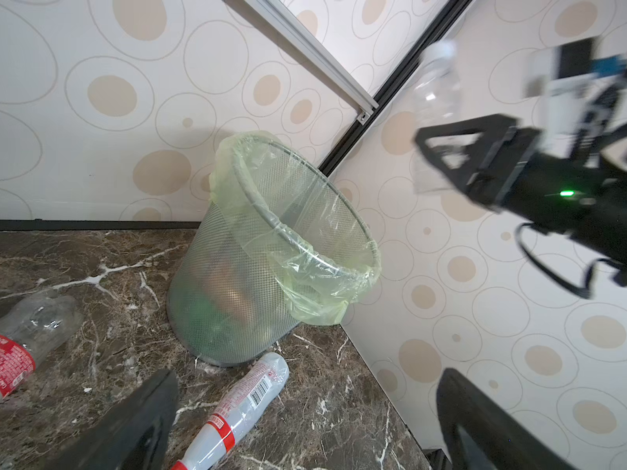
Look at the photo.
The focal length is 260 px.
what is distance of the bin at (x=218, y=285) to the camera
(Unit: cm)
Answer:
35.0
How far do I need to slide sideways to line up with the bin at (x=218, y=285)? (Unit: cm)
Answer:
11.3 left
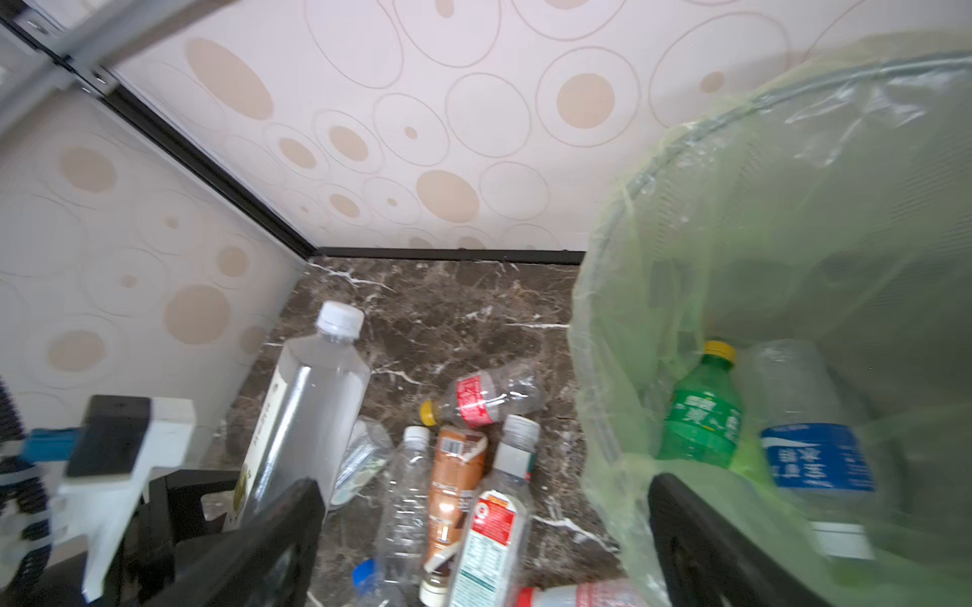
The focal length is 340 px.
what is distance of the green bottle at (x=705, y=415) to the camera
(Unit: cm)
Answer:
30.7
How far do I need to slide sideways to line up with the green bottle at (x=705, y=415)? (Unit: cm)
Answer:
20.1 right
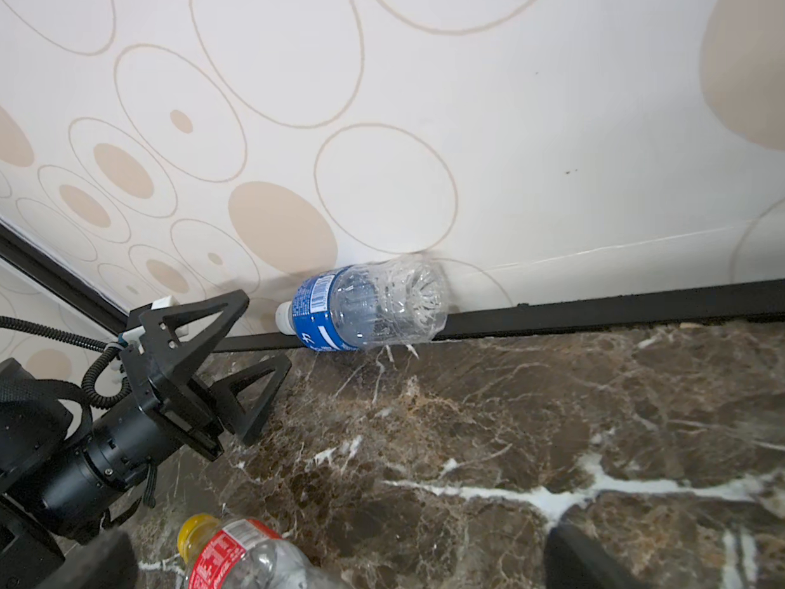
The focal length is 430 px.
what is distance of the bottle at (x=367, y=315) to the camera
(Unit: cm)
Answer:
33.8
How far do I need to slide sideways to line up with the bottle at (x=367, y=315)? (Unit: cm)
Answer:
2.6 right
